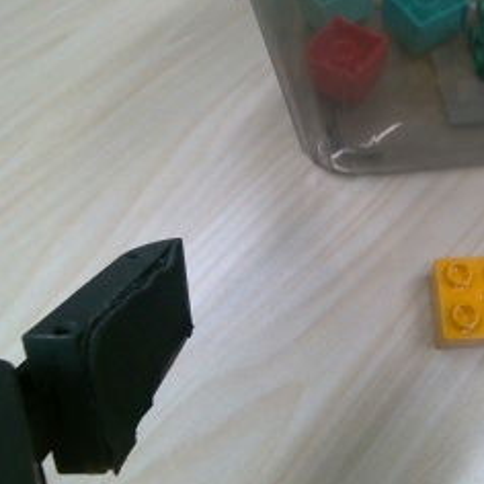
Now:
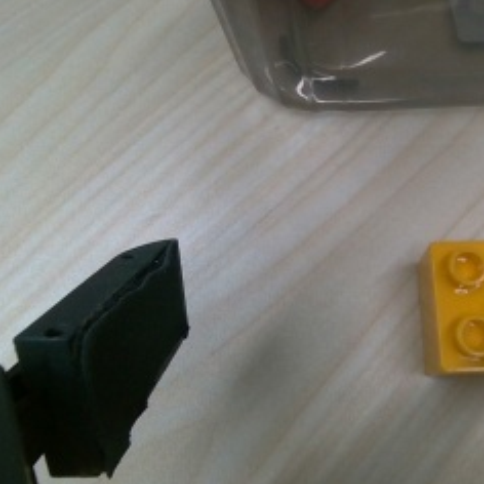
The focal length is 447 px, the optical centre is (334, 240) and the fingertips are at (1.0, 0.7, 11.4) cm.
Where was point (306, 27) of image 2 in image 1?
[344, 117]
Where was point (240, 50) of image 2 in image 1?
[303, 132]
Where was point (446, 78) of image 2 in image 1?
[442, 150]
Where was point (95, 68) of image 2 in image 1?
[200, 152]
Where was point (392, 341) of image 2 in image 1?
[415, 327]
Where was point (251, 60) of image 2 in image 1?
[309, 140]
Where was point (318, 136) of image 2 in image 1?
[357, 193]
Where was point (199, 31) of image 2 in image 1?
[269, 123]
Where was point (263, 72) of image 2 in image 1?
[316, 149]
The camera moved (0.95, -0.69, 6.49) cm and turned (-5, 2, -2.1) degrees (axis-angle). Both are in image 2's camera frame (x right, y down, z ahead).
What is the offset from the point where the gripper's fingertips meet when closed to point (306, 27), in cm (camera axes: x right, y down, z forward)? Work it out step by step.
In image 1: (344, 117)
Lens distortion: small
Without the rotation = (344, 117) rotated by (5, -2, 2.1) degrees = (334, 74)
Parallax in y = 74 − 27 = 47 px
Pixels from centre = 74 − 240 = -166 px
Depth = (focal length × move down − pixels from centre × move ahead) ÷ parallax = (447 × (-0.69) − (-166) × 6.49) ÷ 47 = (-308.43 − (-1077.34)) ÷ 47 = 768.91 ÷ 47 = 16.4 cm
Right of the camera = (x − centre x) × depth ÷ focal length = (306 − 334) × 16.4 ÷ 447 = -1.0 cm
Down from the camera = (y − centre y) × depth ÷ focal length = (27 − 240) × 16.4 ÷ 447 = -7.8 cm
Offset = (right, down, depth) − fingertips = (-1.0, -7.8, 16.4) − (1.0, 0.7, 11.4) = (-2.0, -8.5, 5.0) cm
Is that point where the fingertips would close? no
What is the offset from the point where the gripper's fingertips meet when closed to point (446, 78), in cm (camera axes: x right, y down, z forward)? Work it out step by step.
In image 1: (442, 150)
Lens distortion: small
Without the rotation = (442, 150) rotated by (5, -2, 2.1) degrees = (432, 113)
Parallax in y = 113 − 78 = 35 px
Pixels from centre = 113 − 240 = -127 px
Depth = (focal length × move down − pixels from centre × move ahead) ÷ parallax = (447 × (-0.69) − (-127) × 6.49) ÷ 35 = (-308.43 − (-824.23)) ÷ 35 = 515.8 ÷ 35 = 14.7 cm
Right of the camera = (x − centre x) × depth ÷ focal length = (446 − 334) × 14.7 ÷ 447 = 3.7 cm
Down from the camera = (y − centre y) × depth ÷ focal length = (78 − 240) × 14.7 ÷ 447 = -5.3 cm
Offset = (right, down, depth) − fingertips = (3.7, -5.3, 14.7) − (1.0, 0.7, 11.4) = (2.7, -6.0, 3.3) cm
Is that point where the fingertips would close? no
